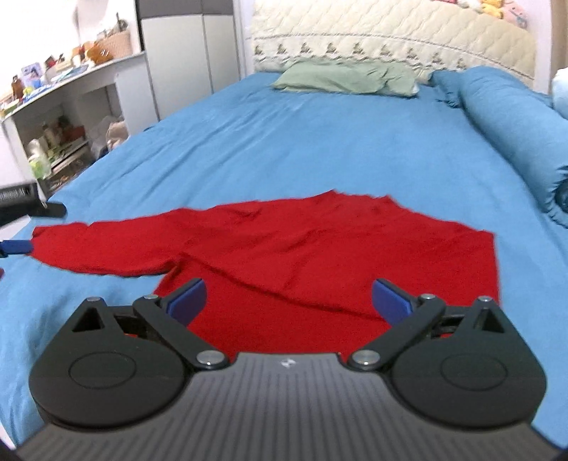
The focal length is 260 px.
The actual distance between the white wardrobe near (185, 53) and the pale green pillow near (348, 76) is close to 877 mm.
The depth of the pale green pillow near (348, 76) is 1067 mm.
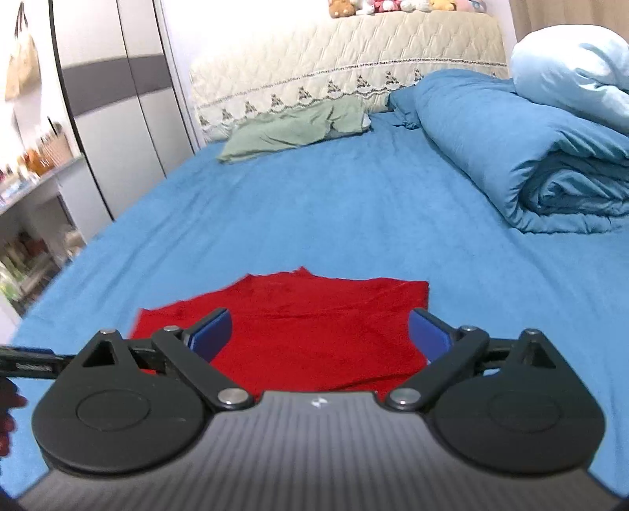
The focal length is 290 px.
The actual distance between the spot at pixel (161, 53) and the rolled blue duvet near (511, 157) is close to 2075 mm.
The depth of the rolled blue duvet near (511, 157) is 379 mm.
